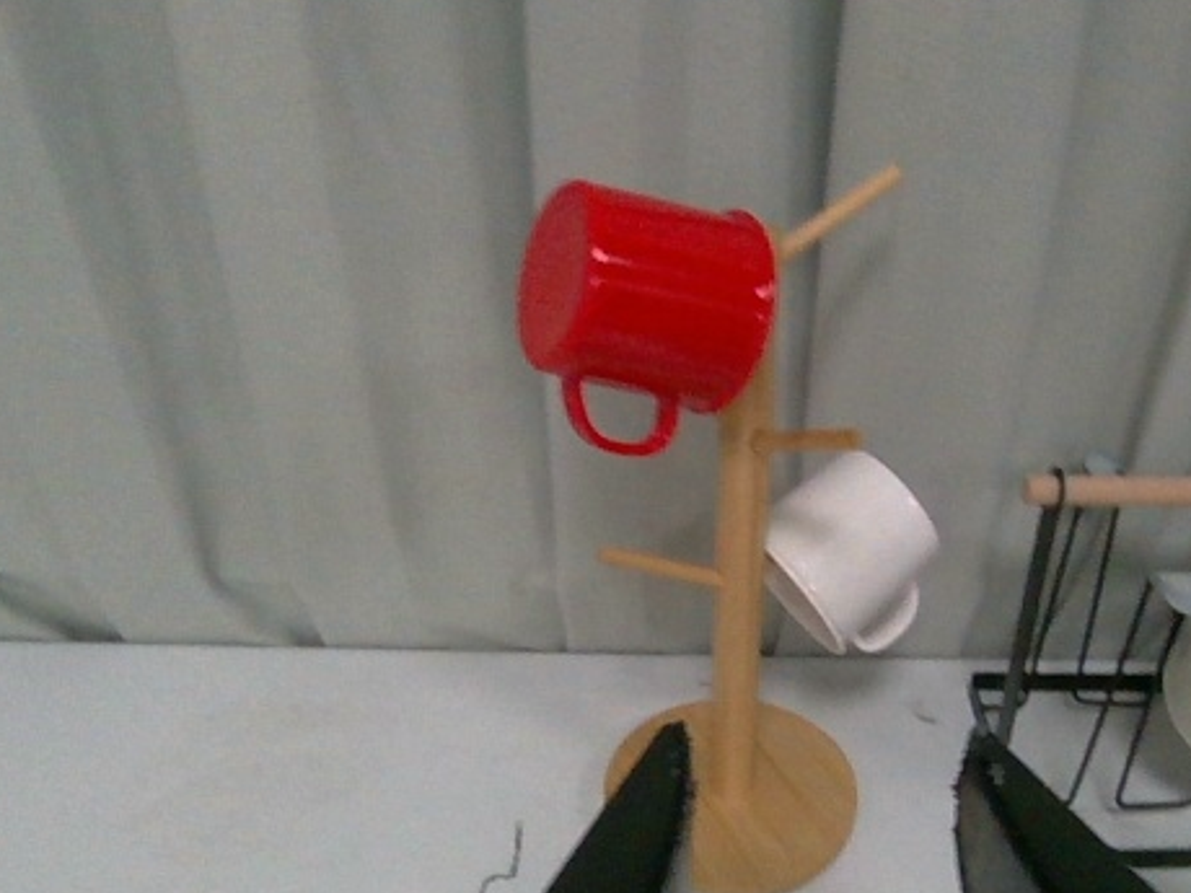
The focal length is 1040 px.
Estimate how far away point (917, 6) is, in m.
0.39
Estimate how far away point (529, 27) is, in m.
0.40
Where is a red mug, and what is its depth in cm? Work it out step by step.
Position in the image: (645, 293)
Edges: (518, 301), (762, 349)
Apparent size = √((762 − 518)² + (349 − 301)²) = 249 px
Actual size ≈ 8.8 cm
Distance = focal length × actual size ÷ apparent size = 1040 × 8.8 ÷ 249 = 36.8 cm
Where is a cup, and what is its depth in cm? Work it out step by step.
Position in the image: (853, 539)
Edges: (787, 611), (920, 504)
Apparent size = √((920 − 787)² + (611 − 504)²) = 171 px
Actual size ≈ 7.9 cm
Distance = focal length × actual size ÷ apparent size = 1040 × 7.9 ÷ 171 = 48.0 cm
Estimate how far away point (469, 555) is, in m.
0.57
